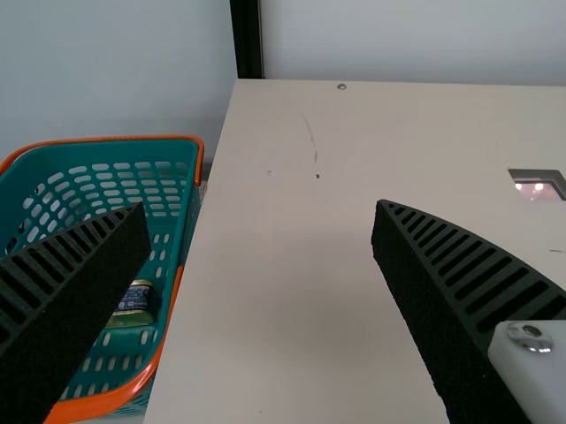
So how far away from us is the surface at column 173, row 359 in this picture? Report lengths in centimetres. 27.1 cm.
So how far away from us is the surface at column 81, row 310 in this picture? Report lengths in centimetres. 8.8 cm.
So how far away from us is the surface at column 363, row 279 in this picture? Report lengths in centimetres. 31.9 cm.
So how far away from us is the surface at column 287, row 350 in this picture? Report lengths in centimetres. 27.7 cm.
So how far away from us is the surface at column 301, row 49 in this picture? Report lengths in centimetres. 55.2 cm.
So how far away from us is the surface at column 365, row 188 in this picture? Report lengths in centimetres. 39.4 cm.
